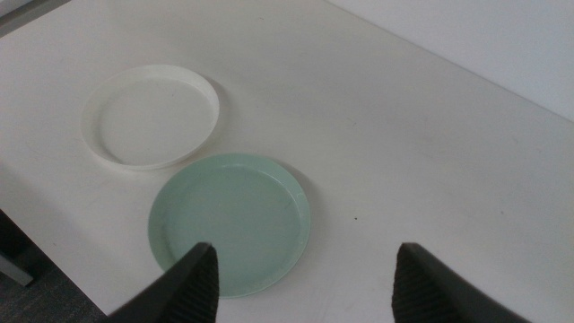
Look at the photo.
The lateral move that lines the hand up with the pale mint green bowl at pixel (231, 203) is 0.073 meters left.
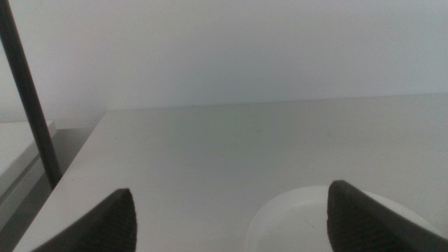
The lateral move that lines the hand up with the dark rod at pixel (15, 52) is 0.241 meters left.
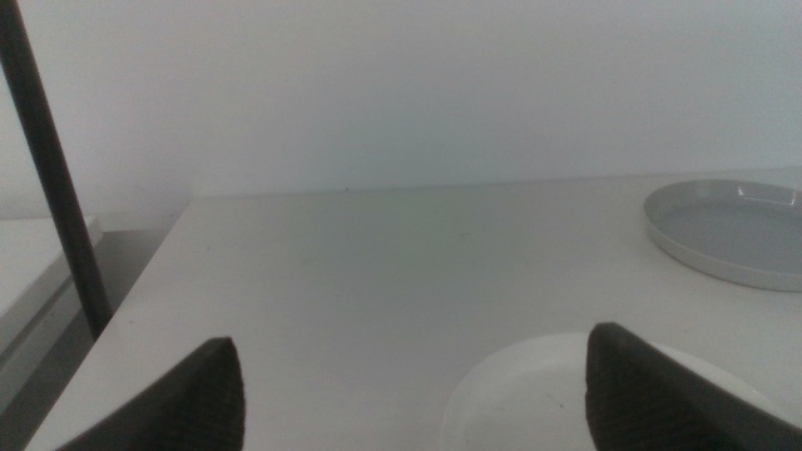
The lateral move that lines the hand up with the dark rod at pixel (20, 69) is 0.240 meters left.
